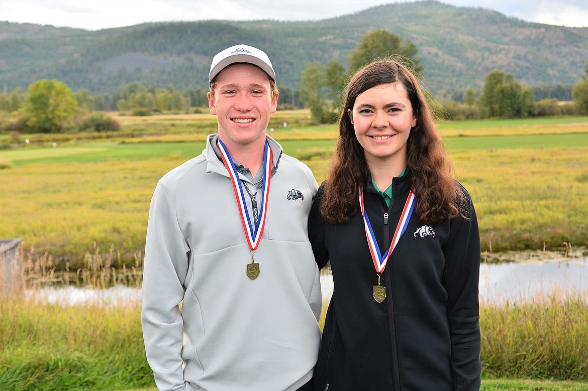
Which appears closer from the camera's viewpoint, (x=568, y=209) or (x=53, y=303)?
(x=53, y=303)

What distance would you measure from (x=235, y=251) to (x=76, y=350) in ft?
15.3

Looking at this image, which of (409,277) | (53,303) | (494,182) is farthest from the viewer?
(494,182)

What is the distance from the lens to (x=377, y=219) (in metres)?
2.68

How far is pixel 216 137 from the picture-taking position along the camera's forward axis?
2.89m

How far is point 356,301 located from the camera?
2.62 metres

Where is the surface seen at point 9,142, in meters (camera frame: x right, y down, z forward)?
(-39.91, -7.41, 70.44)

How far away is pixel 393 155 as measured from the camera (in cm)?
283

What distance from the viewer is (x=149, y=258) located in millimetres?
2615

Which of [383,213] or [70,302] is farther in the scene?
[70,302]

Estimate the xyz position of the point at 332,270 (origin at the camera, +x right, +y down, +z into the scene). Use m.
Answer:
(0.22, 0.43, 2.84)

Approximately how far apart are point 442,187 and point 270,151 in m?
0.98

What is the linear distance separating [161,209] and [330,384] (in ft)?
4.29

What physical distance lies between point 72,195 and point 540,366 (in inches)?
1216

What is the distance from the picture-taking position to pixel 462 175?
3092 centimetres

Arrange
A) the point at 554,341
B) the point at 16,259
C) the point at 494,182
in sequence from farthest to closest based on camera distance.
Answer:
1. the point at 494,182
2. the point at 16,259
3. the point at 554,341

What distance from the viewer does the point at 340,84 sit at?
3863mm

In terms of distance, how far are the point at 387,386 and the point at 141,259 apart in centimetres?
1575

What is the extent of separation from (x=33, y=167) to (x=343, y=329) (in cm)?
4762

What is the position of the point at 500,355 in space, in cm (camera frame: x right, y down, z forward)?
(248, 192, 602)

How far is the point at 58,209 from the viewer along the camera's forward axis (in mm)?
27078

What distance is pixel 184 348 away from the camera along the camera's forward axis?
2693mm

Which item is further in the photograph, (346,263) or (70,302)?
(70,302)
